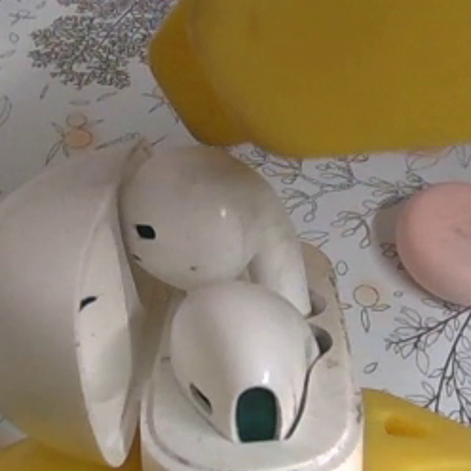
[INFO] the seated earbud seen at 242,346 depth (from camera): 63 millimeters
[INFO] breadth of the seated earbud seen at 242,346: 13 millimeters
